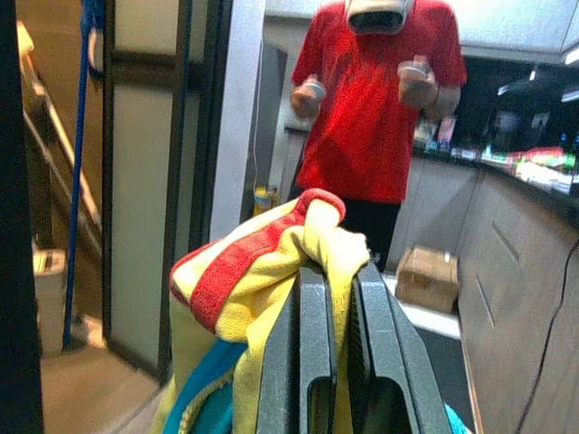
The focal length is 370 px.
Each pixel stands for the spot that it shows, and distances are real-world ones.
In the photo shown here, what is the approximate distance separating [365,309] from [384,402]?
0.70 inches

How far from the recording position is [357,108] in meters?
1.017

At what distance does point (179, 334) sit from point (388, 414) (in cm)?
8.2

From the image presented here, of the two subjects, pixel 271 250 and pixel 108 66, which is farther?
pixel 108 66

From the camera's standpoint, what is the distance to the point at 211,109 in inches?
40.73

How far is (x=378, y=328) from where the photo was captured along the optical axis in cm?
7.5

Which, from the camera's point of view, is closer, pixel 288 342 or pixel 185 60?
pixel 288 342

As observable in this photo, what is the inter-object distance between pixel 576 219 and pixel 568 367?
0.324 meters

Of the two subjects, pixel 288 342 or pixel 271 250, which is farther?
pixel 271 250

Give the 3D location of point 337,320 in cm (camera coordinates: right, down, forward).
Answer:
(1.1, 2.5, 8.3)

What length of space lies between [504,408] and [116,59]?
1.408 metres

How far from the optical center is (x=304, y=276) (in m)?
0.086

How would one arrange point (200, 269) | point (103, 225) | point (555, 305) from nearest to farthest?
point (200, 269) → point (555, 305) → point (103, 225)

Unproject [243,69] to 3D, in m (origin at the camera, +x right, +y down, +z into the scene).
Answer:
(-0.143, -0.447, 1.138)

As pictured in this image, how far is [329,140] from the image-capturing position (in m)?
1.058

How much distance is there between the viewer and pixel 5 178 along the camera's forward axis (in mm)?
355

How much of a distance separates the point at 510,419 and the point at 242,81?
3.880 feet

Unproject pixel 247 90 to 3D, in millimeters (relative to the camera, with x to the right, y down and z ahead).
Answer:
(-138, -395, 1187)

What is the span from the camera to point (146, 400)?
1083 millimetres

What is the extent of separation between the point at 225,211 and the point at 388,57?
68.7 centimetres

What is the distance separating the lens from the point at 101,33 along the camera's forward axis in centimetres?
105.2

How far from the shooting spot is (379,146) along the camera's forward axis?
40.50 inches

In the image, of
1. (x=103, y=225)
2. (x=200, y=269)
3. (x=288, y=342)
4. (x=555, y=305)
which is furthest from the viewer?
(x=103, y=225)
